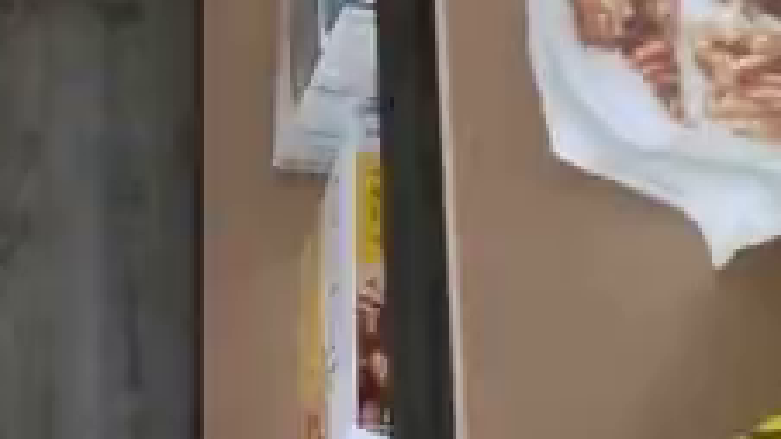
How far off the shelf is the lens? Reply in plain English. The camera is at 332 mm.
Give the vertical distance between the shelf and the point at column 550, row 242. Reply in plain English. It's 0 mm up.
